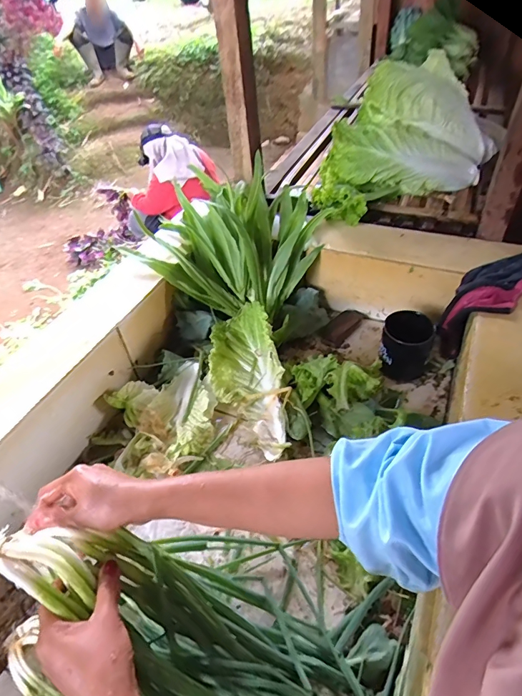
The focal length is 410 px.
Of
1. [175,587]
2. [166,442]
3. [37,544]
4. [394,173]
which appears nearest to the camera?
[37,544]

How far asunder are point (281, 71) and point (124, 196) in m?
1.225

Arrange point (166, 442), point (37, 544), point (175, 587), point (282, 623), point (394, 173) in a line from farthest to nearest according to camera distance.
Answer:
1. point (394, 173)
2. point (166, 442)
3. point (282, 623)
4. point (175, 587)
5. point (37, 544)

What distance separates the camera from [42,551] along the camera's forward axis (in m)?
0.354

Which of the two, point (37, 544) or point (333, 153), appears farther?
point (333, 153)

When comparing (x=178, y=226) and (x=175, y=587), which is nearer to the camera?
(x=175, y=587)

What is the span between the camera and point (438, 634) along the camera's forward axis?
0.335 metres

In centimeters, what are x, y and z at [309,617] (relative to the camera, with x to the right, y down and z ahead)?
(5.4, 30.2, 46.4)

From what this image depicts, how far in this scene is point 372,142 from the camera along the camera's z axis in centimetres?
74.5

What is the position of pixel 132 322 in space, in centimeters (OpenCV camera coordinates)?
(-20.9, -4.1, 67.3)

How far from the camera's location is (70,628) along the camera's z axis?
337 millimetres

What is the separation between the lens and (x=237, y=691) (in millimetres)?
370

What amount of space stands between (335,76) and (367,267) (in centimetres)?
216.1

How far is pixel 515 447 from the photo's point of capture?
0.857ft

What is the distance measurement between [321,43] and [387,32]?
3.782 feet

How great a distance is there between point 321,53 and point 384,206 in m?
2.080

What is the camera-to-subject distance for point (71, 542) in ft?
1.296

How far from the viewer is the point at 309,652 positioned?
0.428m

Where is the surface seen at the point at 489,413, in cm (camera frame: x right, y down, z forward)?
(26.6, 7.6, 48.2)

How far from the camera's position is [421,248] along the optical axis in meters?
0.691

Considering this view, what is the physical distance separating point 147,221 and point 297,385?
1.693m

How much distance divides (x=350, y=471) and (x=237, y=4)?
67.3 cm

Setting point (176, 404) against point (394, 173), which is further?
point (394, 173)
